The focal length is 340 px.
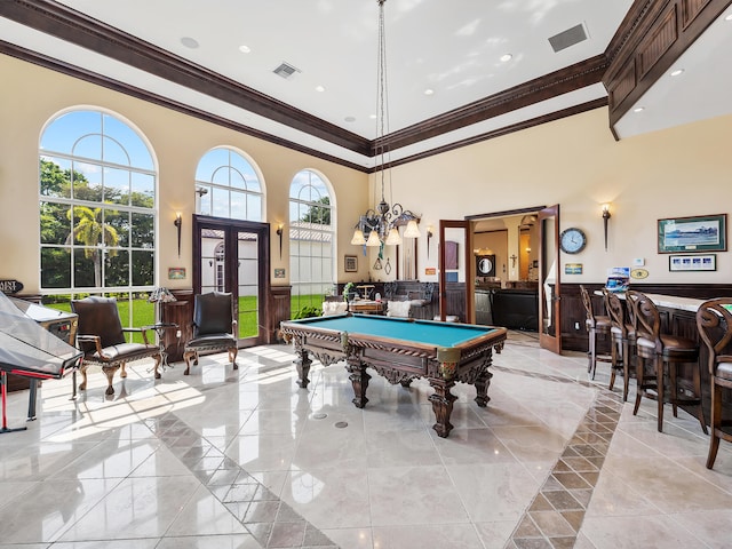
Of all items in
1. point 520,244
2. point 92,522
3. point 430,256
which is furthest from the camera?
point 520,244

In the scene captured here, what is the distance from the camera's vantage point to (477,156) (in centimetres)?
679

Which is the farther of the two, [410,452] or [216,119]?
[216,119]

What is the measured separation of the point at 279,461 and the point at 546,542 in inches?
66.9

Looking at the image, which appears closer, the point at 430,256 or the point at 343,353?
the point at 343,353

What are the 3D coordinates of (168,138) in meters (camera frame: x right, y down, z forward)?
(-3.06, -2.10, 5.23)

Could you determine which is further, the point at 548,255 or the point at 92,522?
the point at 548,255

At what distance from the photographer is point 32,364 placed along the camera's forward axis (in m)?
2.81

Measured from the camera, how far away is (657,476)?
2219 millimetres

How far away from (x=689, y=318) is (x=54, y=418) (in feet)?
19.7

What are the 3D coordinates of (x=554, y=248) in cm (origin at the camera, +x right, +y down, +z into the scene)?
(326, -45, 584)

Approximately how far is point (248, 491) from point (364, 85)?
5.45 meters

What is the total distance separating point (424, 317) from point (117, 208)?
19.4 ft

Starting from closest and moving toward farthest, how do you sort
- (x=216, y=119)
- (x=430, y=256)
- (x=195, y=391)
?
(x=195, y=391), (x=216, y=119), (x=430, y=256)

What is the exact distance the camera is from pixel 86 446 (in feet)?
8.71

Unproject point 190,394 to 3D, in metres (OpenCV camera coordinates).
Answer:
(-1.99, 1.35, 3.82)

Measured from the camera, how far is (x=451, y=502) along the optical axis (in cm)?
198

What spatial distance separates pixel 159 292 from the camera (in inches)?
189

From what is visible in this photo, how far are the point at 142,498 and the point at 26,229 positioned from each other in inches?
153

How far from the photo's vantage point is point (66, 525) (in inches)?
71.8

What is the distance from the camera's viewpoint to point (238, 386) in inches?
161

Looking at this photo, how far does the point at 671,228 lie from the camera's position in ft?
15.9

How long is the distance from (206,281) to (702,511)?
6.12 meters
